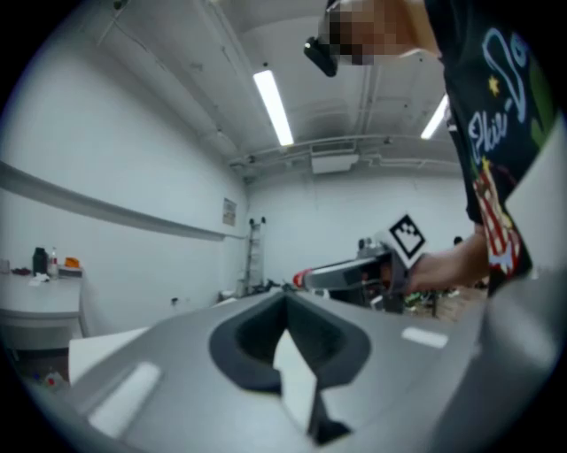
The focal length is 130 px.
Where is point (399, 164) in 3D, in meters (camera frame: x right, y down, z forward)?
(2.725, -1.485, 2.437)

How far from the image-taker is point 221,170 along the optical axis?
102.86 inches

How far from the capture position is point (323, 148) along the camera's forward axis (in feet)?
8.08

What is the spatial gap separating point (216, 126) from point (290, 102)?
1.32 metres

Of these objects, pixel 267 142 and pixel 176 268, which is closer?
pixel 176 268

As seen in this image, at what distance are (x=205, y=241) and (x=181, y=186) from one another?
3.458ft

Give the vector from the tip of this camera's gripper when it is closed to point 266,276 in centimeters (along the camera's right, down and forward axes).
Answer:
(-45.7, 117.7, 301.2)

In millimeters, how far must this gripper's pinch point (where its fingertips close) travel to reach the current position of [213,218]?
2579

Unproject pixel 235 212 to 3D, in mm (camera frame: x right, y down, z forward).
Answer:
(-1162, -316, 3022)

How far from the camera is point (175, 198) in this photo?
1.57 meters

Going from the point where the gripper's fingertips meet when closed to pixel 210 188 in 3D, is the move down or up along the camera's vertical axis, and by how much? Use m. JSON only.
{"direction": "up", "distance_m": 0.757}

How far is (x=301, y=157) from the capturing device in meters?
2.88

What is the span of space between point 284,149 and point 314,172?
2.912ft

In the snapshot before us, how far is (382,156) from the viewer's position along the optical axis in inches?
103.75

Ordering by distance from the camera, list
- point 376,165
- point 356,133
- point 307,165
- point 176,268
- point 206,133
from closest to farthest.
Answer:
point 176,268 → point 206,133 → point 356,133 → point 376,165 → point 307,165

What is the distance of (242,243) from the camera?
10.769 ft

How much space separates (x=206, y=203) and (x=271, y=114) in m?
1.79

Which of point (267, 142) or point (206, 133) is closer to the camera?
point (206, 133)

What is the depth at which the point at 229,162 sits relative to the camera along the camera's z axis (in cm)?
272.2

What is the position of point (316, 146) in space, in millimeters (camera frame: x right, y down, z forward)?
(665, -1664, 2497)

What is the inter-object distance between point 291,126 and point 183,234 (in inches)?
110.67

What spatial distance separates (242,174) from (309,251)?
263.5 centimetres

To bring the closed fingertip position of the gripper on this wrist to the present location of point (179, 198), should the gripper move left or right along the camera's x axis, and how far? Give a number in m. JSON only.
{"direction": "left", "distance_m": 1.536}

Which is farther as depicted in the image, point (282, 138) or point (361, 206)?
point (361, 206)

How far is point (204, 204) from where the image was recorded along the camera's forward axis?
6.946ft

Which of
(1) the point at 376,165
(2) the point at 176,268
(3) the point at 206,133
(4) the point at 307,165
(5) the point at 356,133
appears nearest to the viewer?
(2) the point at 176,268

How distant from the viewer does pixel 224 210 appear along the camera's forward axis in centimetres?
265.5
